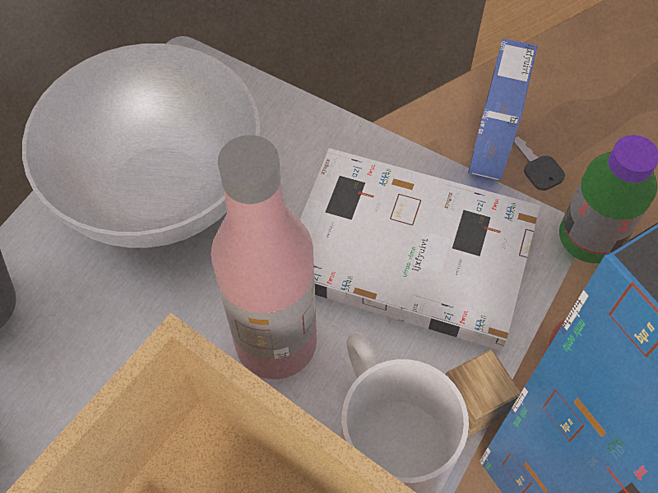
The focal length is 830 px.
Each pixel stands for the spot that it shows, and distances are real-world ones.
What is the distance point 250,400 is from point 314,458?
0.051 metres

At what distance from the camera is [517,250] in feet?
2.044

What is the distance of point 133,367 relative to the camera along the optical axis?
0.474 metres

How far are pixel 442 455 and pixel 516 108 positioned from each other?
25.4cm

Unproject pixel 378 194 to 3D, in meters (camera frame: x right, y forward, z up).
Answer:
(0.039, 0.647, 0.040)

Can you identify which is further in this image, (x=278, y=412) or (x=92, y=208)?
(x=92, y=208)

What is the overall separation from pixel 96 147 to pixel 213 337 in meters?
0.191

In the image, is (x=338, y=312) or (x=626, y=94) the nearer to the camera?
(x=338, y=312)

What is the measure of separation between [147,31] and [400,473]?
59.5 centimetres

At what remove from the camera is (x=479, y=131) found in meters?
0.631

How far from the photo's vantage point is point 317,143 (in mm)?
696

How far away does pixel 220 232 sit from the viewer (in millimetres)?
471

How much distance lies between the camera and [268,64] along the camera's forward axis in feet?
3.594

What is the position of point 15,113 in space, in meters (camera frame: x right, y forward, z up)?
(-0.343, 0.914, 0.145)

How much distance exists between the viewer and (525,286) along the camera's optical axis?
632 millimetres

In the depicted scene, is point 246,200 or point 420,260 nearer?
point 246,200

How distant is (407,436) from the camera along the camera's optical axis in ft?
1.878
